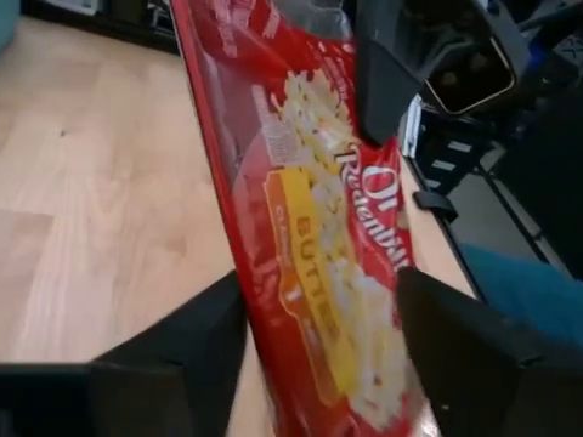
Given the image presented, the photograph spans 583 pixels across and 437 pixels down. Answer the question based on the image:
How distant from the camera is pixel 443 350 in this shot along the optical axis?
0.262 feet

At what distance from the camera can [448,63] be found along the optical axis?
215 mm

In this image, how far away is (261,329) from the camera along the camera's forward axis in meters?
0.096

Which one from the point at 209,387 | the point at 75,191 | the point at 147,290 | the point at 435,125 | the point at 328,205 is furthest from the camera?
the point at 435,125

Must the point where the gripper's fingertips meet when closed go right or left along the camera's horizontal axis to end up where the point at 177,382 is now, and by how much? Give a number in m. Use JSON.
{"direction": "left", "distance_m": 0.026}

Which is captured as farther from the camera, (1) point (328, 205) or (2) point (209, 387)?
(1) point (328, 205)

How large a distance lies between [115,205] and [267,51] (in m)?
0.230

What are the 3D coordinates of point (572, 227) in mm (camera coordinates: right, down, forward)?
(1535, 50, 2139)

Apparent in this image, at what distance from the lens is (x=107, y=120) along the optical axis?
1.184ft

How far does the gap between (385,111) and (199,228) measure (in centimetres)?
20.5

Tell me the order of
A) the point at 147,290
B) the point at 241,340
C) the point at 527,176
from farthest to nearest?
the point at 527,176
the point at 147,290
the point at 241,340

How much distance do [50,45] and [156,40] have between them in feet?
0.373

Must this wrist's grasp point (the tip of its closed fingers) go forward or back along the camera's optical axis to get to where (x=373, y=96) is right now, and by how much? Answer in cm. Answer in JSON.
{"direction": "forward", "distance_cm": 3.7}

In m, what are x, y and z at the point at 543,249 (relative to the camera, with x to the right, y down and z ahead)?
(1.447, 0.178, 2.250)

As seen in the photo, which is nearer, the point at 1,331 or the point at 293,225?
the point at 293,225

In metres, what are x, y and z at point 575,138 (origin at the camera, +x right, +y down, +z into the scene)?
(1.558, -0.437, 2.156)

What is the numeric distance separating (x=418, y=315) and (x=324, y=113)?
70 mm

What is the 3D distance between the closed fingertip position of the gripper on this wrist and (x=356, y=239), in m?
0.023

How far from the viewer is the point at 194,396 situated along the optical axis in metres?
0.064

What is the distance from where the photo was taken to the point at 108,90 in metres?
0.391

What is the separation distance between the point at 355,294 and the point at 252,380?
0.512 feet

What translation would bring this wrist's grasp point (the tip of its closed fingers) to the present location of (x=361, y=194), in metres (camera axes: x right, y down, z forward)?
(0.014, -0.028, 0.022)

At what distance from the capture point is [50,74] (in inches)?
14.71

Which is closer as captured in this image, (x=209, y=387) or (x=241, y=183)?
(x=209, y=387)

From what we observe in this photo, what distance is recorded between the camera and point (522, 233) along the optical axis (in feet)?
7.512

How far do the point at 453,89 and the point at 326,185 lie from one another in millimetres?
146

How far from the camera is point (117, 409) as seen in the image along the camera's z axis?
0.041 m
